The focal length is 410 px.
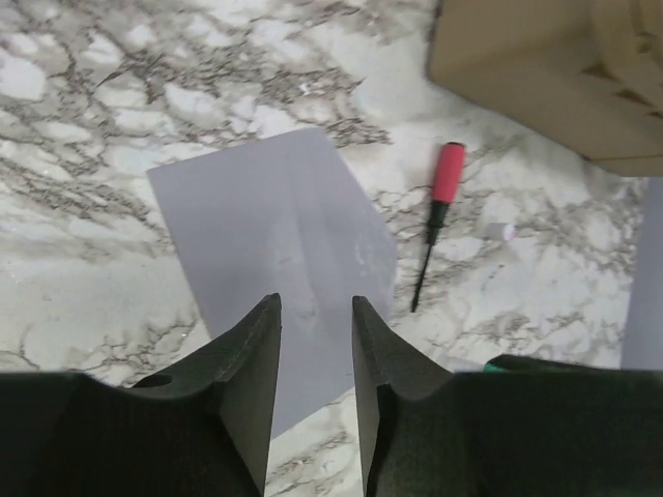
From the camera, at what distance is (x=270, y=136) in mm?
293

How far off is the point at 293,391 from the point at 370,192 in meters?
0.177

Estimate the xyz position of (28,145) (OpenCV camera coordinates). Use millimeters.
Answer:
(-166, -58, 217)

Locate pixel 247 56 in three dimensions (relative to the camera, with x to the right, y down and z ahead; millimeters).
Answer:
(-60, -135, 277)

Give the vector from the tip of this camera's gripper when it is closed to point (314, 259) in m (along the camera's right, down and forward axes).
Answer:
(-0.010, -0.014, 0.174)

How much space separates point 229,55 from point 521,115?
0.303m

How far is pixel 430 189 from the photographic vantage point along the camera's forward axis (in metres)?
0.388

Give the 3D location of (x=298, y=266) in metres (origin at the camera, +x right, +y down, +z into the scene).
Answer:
(-0.028, 0.010, 0.316)

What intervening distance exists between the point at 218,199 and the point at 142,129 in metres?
0.062

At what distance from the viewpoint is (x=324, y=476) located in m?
0.355

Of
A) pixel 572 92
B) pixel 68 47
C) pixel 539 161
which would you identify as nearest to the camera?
pixel 68 47

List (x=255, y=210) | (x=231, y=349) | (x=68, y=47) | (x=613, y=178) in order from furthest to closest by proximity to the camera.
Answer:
1. (x=613, y=178)
2. (x=255, y=210)
3. (x=68, y=47)
4. (x=231, y=349)

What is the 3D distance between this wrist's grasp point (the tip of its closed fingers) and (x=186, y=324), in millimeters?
159

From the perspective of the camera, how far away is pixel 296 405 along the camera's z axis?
1.082 ft

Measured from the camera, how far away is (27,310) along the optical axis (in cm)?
22.4

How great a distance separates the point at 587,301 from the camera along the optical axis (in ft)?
1.939

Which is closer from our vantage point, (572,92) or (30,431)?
(30,431)

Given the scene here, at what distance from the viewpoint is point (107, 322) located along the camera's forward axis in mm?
247

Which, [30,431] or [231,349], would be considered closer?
[30,431]

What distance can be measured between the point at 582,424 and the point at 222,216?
0.879 feet

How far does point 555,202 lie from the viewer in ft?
1.690

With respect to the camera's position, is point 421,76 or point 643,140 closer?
point 421,76

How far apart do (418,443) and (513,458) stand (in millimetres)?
21

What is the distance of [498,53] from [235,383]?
31.2 centimetres

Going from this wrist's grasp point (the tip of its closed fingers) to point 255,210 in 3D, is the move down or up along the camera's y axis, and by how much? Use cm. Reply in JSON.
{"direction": "up", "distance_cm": 4.9}

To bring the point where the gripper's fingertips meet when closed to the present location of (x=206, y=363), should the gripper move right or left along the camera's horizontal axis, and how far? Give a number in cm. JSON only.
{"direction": "left", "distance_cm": 2.0}

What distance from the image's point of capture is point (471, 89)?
36.5cm
